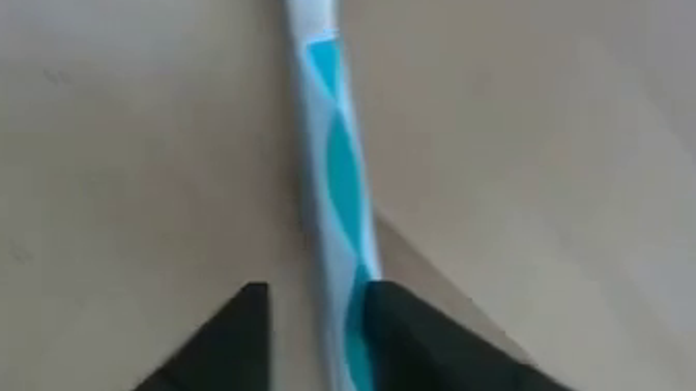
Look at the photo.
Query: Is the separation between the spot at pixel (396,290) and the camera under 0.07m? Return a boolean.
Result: false
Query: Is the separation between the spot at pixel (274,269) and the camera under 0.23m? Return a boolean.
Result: true
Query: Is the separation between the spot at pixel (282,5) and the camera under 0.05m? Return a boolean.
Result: false
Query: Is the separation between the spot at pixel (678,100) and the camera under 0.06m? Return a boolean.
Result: false
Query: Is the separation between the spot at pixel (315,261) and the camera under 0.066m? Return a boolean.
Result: false
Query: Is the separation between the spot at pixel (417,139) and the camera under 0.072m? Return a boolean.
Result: false
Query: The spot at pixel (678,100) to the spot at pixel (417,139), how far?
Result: approx. 0.046m
